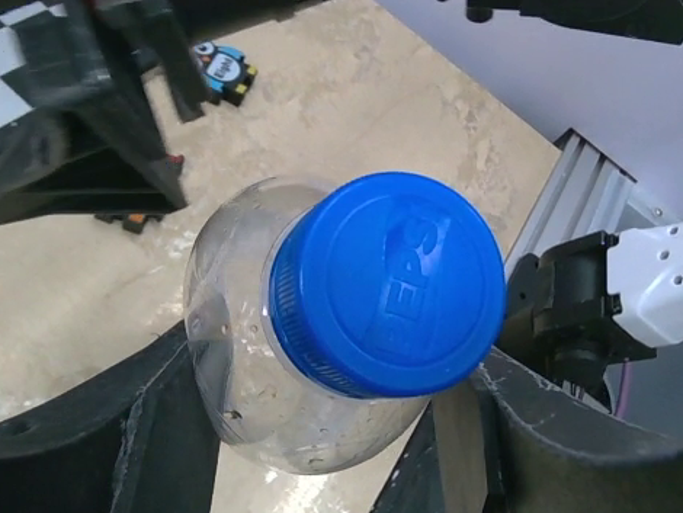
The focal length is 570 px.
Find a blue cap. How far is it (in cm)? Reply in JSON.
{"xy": [388, 301], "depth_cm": 7.8}
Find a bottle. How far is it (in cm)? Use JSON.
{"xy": [343, 303], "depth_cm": 7.6}
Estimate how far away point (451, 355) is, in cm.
8.1
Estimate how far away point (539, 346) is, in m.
0.385
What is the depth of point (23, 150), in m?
0.169
